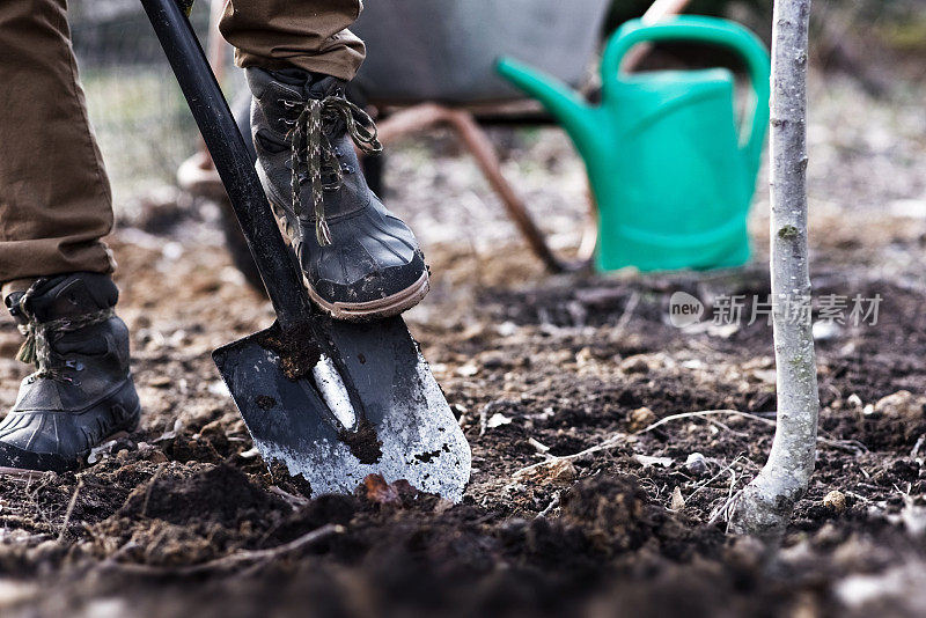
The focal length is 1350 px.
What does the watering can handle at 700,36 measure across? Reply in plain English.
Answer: The physical width of the watering can handle at 700,36 comes out to 0.22 metres.
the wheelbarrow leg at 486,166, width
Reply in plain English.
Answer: The width of the wheelbarrow leg at 486,166 is 0.03 metres.
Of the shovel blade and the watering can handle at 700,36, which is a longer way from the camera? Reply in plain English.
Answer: Comparing how far the shovel blade and the watering can handle at 700,36 are from the camera, the farther is the watering can handle.
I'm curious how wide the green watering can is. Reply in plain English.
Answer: The true width of the green watering can is 0.35 metres.
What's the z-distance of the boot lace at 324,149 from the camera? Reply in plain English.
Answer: From the viewpoint of this photo, the boot lace at 324,149 is 1.22 metres away.
